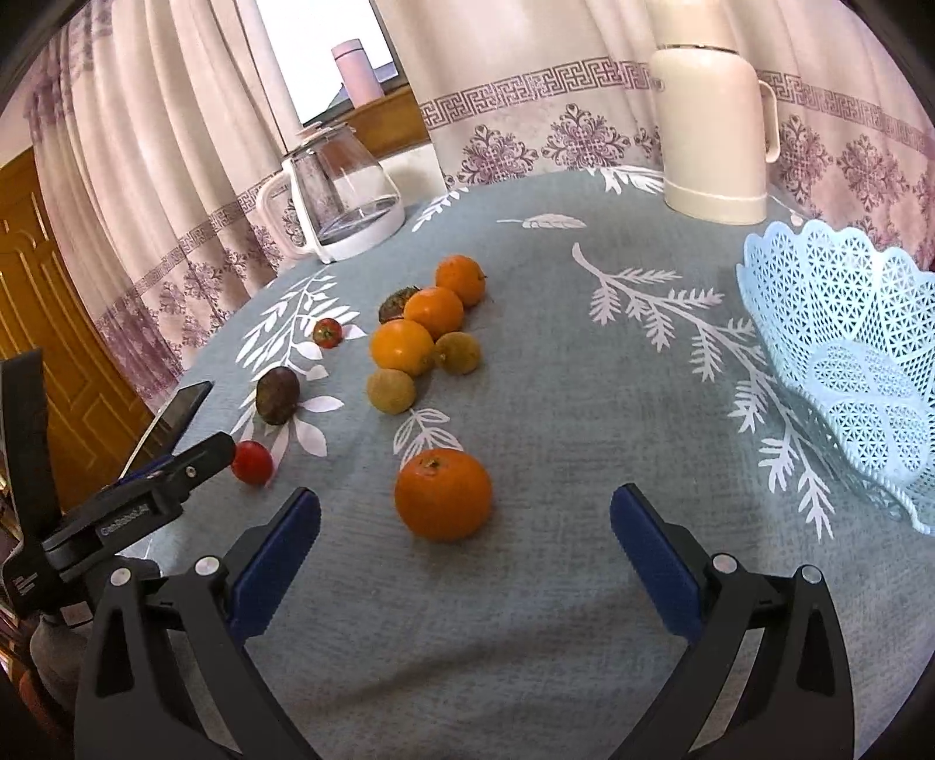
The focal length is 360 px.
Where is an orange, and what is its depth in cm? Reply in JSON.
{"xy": [443, 494], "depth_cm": 12.9}
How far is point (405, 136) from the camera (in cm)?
54.5
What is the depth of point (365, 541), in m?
0.15
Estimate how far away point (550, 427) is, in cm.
16.7
